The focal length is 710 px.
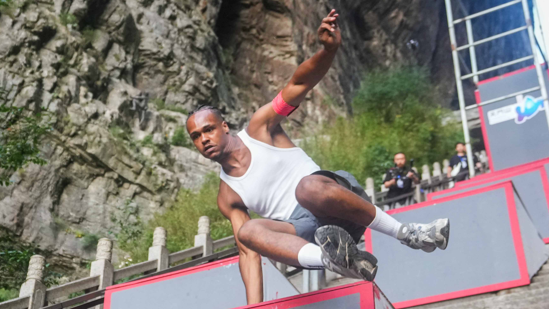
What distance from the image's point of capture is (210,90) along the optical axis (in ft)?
68.8

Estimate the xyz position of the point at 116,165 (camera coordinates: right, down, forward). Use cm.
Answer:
(-378, 26, 1655)

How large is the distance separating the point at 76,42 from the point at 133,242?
566cm

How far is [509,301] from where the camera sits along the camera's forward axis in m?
7.04

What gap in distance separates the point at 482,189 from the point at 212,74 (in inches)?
576

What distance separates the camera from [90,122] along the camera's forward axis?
54.7ft

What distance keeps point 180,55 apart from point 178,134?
304 cm

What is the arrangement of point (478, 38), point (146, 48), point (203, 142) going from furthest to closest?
point (478, 38)
point (146, 48)
point (203, 142)

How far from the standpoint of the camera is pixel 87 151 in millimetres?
16110

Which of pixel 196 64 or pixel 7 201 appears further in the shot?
pixel 196 64

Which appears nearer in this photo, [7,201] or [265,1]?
[7,201]

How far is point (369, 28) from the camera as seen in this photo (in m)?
34.8

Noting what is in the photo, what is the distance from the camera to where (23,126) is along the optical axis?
462 inches

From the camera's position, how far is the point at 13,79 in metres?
15.5

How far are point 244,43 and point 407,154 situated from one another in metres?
8.96

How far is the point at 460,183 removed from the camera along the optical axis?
37.9 ft

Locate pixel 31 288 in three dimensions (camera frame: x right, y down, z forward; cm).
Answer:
(-246, 136, 696)

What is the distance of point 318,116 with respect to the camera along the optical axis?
25088 mm

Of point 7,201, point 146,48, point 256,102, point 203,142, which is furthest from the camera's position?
point 256,102

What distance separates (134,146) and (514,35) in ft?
127

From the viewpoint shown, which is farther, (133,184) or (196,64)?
(196,64)

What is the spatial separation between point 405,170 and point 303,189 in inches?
352

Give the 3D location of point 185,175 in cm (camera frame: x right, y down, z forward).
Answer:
(-231, 54, 1808)
